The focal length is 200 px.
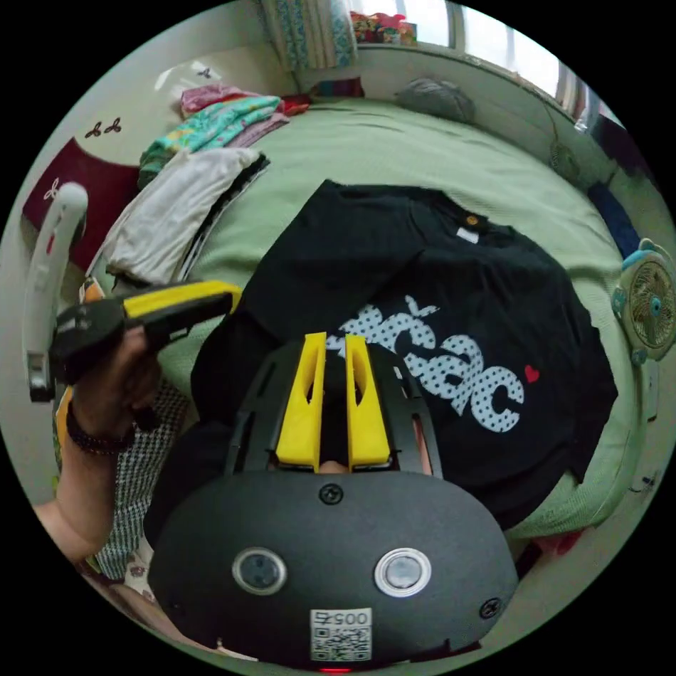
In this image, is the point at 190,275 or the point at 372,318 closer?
the point at 372,318

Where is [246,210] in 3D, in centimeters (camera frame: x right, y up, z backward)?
(-16.9, 23.5, -29.9)

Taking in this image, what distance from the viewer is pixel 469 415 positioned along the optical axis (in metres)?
0.178

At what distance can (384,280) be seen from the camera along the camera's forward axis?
0.223 metres

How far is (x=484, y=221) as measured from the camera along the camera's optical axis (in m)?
0.242

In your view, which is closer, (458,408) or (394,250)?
(458,408)

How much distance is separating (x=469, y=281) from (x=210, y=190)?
0.421 meters

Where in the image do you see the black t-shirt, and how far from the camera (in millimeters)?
[393, 267], 222 millimeters

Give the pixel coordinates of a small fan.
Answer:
(650, 296)

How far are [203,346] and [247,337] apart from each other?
73 mm

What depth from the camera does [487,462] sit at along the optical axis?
15.6 centimetres

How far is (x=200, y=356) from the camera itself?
0.756ft

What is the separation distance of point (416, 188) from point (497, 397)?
345 millimetres

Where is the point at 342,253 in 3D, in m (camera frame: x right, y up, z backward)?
(0.006, 0.107, -0.239)

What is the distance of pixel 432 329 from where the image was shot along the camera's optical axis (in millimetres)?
207

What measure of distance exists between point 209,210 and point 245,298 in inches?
7.38

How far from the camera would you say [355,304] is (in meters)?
0.227

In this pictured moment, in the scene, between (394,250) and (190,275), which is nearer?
(394,250)

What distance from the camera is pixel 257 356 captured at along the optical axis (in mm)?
225

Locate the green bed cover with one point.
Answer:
(393, 146)
